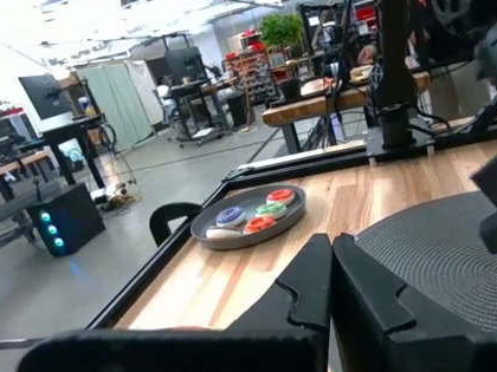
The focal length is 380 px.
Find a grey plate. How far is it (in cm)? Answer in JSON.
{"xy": [251, 198], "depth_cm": 73.6}
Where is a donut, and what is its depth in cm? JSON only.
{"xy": [282, 196], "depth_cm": 67.2}
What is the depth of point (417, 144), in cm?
72.7
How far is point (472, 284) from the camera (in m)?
0.369
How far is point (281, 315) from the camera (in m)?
0.062
